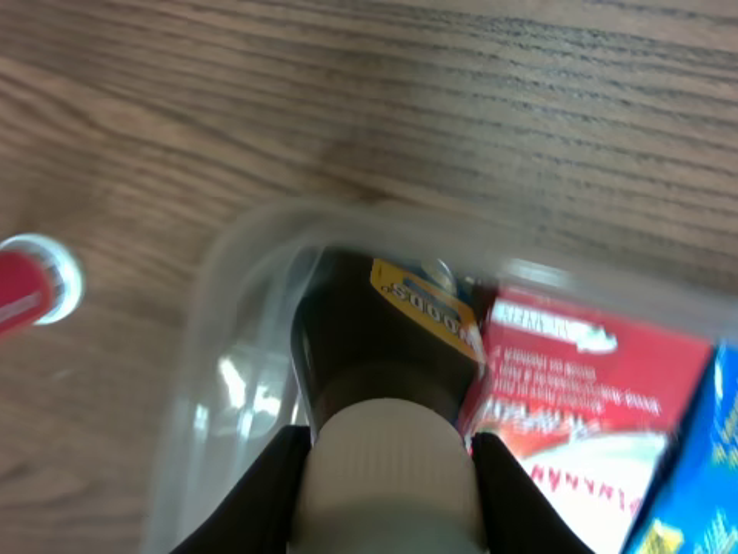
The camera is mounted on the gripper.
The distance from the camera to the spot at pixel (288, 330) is 7 in.
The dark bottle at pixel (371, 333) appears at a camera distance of 4 in.
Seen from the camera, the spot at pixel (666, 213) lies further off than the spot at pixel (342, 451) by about 4 in.
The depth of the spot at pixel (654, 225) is 7 in.
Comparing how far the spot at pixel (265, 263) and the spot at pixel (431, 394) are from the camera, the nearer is the spot at pixel (431, 394).
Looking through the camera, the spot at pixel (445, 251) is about 7 in away.
